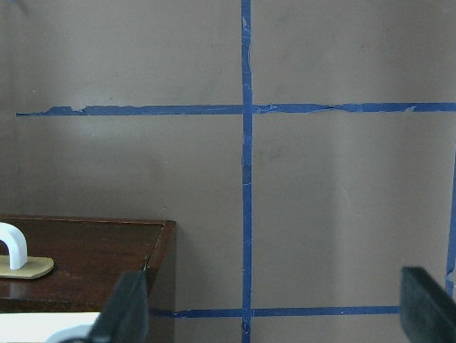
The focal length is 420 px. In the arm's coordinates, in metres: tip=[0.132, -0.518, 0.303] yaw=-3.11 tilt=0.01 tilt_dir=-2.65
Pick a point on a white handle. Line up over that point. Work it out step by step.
White handle: at (7, 233)
Where the gripper would land: (248, 155)
Error right in the picture ≈ -0.182 m
Error up in the picture ≈ -0.029 m
Picture right, in the arm's axes = (cos(yaw), sin(yaw)) = (cos(-3.11), sin(-3.11)) = (-1.000, -0.032)
Picture up, in the arm's axes = (-sin(yaw), cos(yaw)) = (0.032, -1.000)
Move = error right * picture right + error up * picture up = -0.182 * (-1.000, -0.032) + (-0.029) * (0.032, -1.000) = (0.181, 0.035) m
Target = tip + move = (0.132, -0.518) + (0.181, 0.035) = (0.313, -0.483) m
Length of the move = sqrt(0.181^2 + 0.035^2) = 0.184 m
Lined up to begin with (within 0.02 m)? 0.184 >= 0.02, so no
